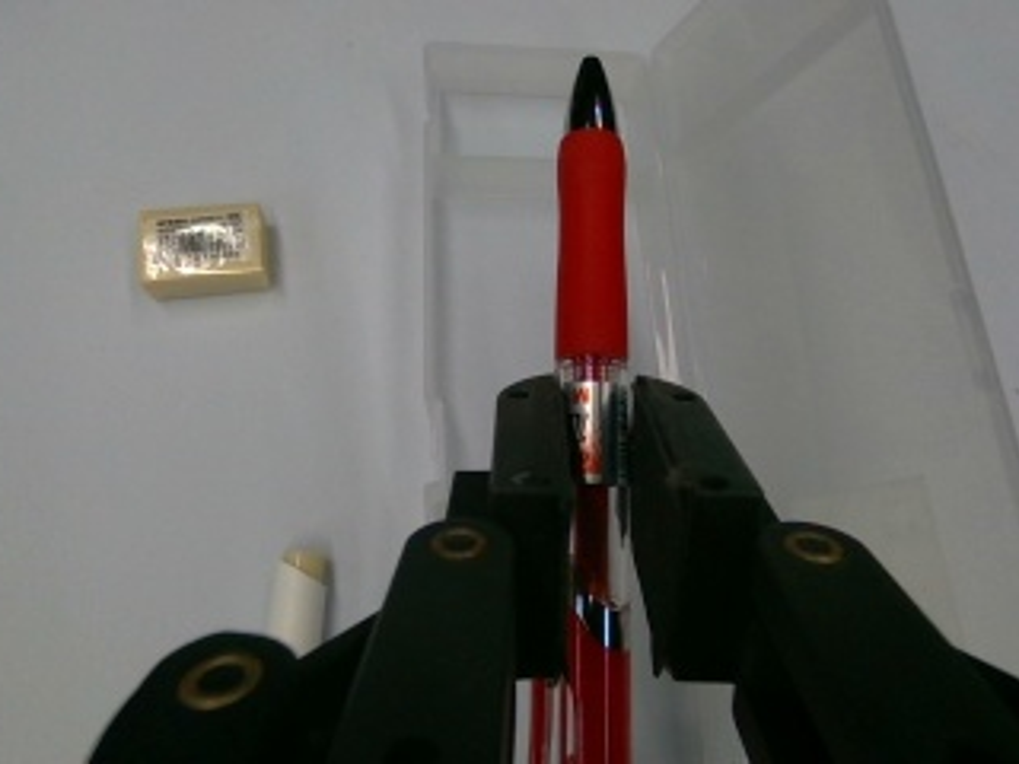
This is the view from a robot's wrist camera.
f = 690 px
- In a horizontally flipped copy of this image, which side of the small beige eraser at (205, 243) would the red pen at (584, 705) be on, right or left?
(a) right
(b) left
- (b)
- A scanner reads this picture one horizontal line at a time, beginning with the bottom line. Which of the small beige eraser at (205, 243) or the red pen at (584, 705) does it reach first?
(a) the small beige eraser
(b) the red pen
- (b)
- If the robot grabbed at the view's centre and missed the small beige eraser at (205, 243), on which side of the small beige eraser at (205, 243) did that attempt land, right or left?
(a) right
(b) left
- (a)
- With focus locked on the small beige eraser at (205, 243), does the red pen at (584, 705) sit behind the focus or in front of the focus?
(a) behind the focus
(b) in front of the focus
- (b)
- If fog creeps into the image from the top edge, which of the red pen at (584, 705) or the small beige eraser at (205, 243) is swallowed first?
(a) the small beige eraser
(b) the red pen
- (a)
